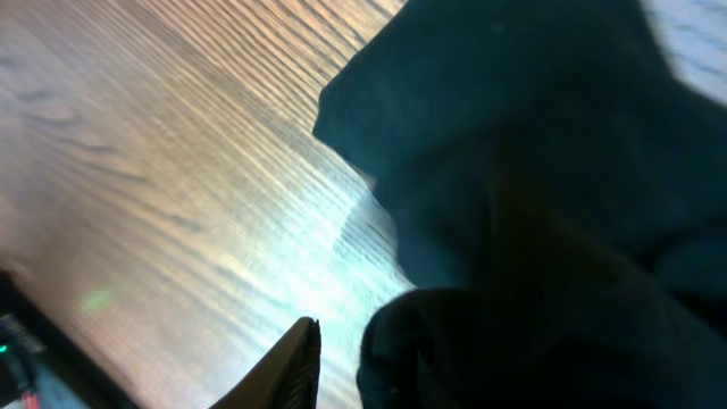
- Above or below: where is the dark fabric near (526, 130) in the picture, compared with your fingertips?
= Above.
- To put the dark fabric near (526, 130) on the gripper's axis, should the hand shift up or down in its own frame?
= up
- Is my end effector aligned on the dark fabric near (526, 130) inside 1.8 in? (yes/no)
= No.
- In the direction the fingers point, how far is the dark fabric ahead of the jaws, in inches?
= 2.9
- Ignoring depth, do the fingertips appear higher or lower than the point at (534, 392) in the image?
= Higher.
